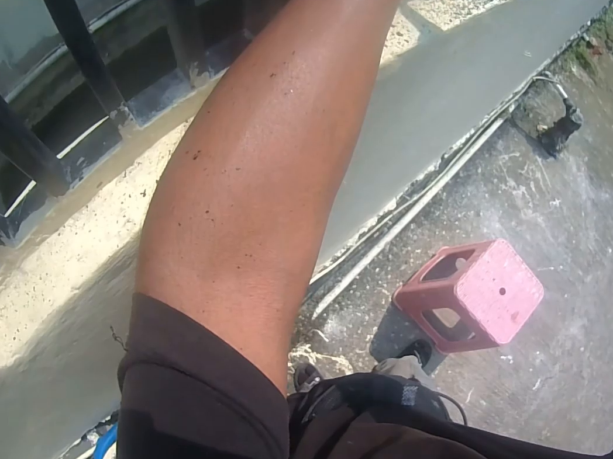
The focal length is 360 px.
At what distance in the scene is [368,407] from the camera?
44.1 cm

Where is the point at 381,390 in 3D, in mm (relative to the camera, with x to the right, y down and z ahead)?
(99, 235, 479)

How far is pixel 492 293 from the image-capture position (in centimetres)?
104.2

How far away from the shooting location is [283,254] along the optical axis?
15.0 centimetres

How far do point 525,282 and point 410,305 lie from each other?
46.5 cm

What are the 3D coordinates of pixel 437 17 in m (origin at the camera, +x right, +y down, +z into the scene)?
(0.133, -0.236, 0.328)

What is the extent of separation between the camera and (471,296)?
40.26 inches

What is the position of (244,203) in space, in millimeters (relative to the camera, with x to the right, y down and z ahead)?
(-24, -10, 139)

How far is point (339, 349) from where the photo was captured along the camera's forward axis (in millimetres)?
1420

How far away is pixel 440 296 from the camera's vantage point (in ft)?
3.654

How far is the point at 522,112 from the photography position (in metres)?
1.773

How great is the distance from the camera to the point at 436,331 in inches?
55.51

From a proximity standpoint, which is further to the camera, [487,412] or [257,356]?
[487,412]

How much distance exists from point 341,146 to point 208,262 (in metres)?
0.078

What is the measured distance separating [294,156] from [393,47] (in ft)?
0.766

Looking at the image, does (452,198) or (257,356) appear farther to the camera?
(452,198)

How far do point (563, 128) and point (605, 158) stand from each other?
2.078 ft

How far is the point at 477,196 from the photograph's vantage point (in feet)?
5.355

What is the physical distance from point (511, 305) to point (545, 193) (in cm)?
98.6

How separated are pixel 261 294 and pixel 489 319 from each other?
108.7cm
